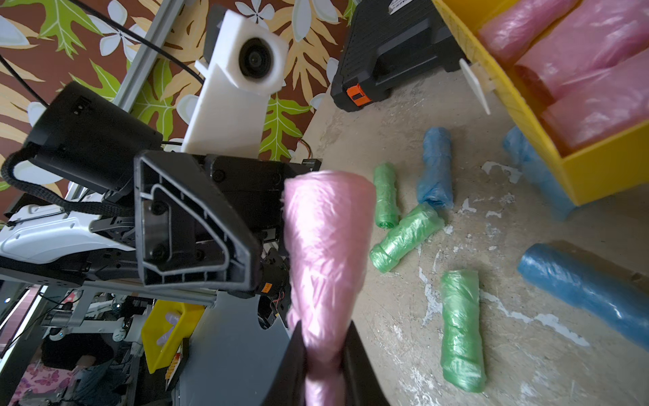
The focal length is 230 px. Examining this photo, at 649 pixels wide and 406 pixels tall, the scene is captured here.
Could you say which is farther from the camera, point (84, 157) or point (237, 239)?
point (84, 157)

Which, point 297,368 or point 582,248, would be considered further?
point 582,248

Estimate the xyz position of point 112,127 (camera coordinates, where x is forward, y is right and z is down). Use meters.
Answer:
(0.157, -0.146, -0.048)

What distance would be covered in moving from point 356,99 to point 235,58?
1.390 feet

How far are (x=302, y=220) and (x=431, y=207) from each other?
299 millimetres

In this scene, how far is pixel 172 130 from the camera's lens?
578mm

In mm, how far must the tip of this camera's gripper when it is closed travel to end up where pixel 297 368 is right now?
29

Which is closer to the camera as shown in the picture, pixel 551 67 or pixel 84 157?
pixel 551 67

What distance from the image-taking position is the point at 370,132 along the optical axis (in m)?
0.496

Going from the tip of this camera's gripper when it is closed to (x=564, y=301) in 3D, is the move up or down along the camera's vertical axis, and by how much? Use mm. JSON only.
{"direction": "down", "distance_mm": 30}

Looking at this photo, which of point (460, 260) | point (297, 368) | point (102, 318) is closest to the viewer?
point (297, 368)

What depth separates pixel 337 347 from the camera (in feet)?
0.253

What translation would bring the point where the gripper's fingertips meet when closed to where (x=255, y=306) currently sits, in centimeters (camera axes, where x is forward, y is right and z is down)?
(48.1, -17.3, 19.5)

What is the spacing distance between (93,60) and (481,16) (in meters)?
0.684

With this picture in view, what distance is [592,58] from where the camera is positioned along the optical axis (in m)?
0.120

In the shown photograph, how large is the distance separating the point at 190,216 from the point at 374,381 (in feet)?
0.345

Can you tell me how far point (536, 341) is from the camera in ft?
0.715

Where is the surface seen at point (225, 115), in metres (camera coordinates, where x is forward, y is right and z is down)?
(0.142, -0.061, -0.051)

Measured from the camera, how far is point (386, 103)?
49.0 centimetres

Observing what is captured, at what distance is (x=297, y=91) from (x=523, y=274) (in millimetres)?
692

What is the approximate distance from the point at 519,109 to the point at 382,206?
251 mm

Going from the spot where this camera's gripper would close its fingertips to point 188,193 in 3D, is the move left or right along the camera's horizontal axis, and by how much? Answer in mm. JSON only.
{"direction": "left", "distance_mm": 57}

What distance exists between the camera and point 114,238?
8.80 inches

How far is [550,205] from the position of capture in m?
0.245

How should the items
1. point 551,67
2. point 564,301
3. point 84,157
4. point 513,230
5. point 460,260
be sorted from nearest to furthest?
point 551,67, point 84,157, point 564,301, point 513,230, point 460,260

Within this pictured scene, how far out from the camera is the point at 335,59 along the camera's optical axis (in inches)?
29.72

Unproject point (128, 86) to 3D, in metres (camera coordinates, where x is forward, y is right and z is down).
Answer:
(0.498, -0.426, -0.236)
